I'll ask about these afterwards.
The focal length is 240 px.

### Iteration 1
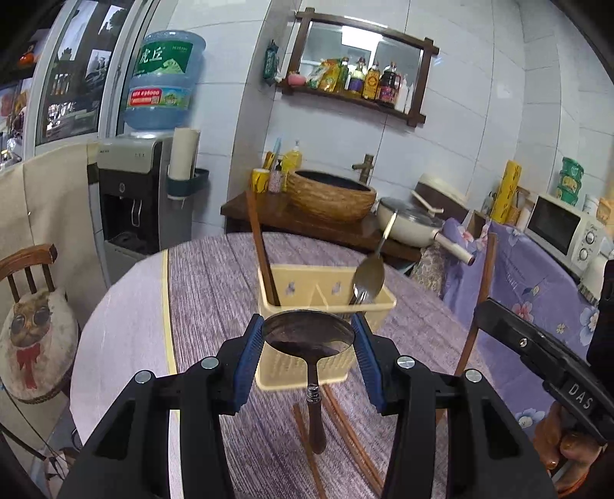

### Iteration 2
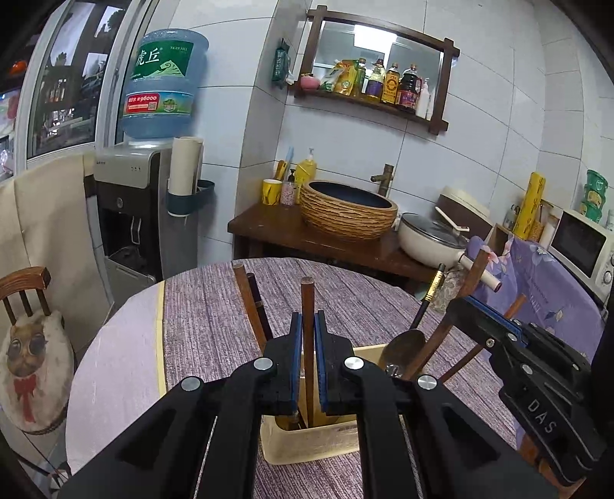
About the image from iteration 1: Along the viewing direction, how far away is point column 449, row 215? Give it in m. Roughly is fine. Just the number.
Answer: 0.94
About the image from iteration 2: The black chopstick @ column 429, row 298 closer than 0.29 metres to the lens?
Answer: Yes
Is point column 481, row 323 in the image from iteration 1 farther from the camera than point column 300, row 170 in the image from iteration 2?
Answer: No
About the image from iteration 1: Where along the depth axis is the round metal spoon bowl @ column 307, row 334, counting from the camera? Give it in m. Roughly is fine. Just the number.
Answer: 0.11
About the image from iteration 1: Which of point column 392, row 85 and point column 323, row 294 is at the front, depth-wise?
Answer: point column 323, row 294
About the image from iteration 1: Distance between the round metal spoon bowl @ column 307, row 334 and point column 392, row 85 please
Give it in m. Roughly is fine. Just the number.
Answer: 1.18
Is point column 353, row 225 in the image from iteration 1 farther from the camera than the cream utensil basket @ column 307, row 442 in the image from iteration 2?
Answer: Yes
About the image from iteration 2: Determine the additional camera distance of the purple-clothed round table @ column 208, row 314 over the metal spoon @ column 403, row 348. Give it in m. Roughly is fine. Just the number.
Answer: 0.20
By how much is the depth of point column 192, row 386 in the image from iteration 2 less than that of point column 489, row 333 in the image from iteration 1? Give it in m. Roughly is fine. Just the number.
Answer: 0.04
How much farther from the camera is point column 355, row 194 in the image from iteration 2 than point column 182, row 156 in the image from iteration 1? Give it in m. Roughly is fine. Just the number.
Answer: 0.42
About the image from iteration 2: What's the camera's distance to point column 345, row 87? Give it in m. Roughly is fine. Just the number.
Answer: 0.82
